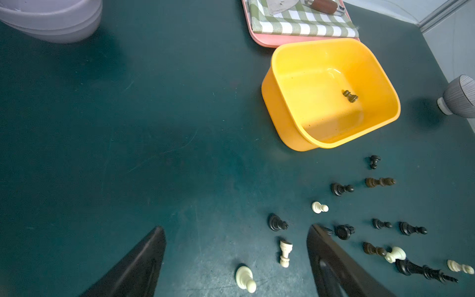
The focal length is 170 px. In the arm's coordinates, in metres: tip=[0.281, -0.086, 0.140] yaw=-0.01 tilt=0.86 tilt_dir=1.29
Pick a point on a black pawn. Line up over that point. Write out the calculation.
Black pawn: pixel (339, 189)
Spot straight below the gripper: (205, 223)
Gap right in the image ≈ 0.214 m
Gap up in the image ≈ 0.045 m
Image right, in the arm's axes = (cos(yaw), sin(yaw)) = (cos(-0.01), sin(-0.01)) = (1.000, -0.010)
Image up, in the arm's axes = (-sin(yaw), cos(yaw)) = (0.010, 1.000)
Move = gap right × image right + gap up × image up = 0.214 × (1.000, -0.010) + 0.045 × (0.010, 1.000) = (0.214, 0.043) m
New position = tip + move = (0.281, -0.086) + (0.214, 0.043) = (0.495, -0.043) m
Length of the move = √(0.214² + 0.043²) = 0.218 m
Lined up before moving (within 0.02 m)? 0.218 ≥ 0.02, so no
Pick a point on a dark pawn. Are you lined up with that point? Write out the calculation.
Dark pawn: pixel (408, 229)
Spot straight below the gripper: (205, 223)
Gap right in the image ≈ 0.350 m
Gap up in the image ≈ -0.015 m
Image right, in the arm's axes = (cos(yaw), sin(yaw)) = (cos(-0.01), sin(-0.01)) = (1.000, -0.010)
Image up, in the arm's axes = (-sin(yaw), cos(yaw)) = (0.010, 1.000)
Move = gap right × image right + gap up × image up = 0.350 × (1.000, -0.010) + (-0.015) × (0.010, 1.000) = (0.350, -0.018) m
New position = tip + move = (0.281, -0.086) + (0.350, -0.018) = (0.631, -0.104) m
Length of the move = √(0.350² + (-0.018)²) = 0.350 m
Lined up (within 0.02 m)? 0.350 ≥ 0.02, so no
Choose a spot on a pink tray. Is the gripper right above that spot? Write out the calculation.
Pink tray: pixel (269, 40)
Spot straight below the gripper: (205, 223)
Gap right in the image ≈ 0.105 m
Gap up in the image ≈ 0.309 m
Image right, in the arm's axes = (cos(yaw), sin(yaw)) = (cos(-0.01), sin(-0.01)) = (1.000, -0.010)
Image up, in the arm's axes = (-sin(yaw), cos(yaw)) = (0.010, 1.000)
Move = gap right × image right + gap up × image up = 0.105 × (1.000, -0.010) + 0.309 × (0.010, 1.000) = (0.108, 0.308) m
New position = tip + move = (0.281, -0.086) + (0.108, 0.308) = (0.389, 0.222) m
Length of the move = √(0.108² + 0.308²) = 0.326 m
Lined up (within 0.02 m)? 0.326 ≥ 0.02, so no
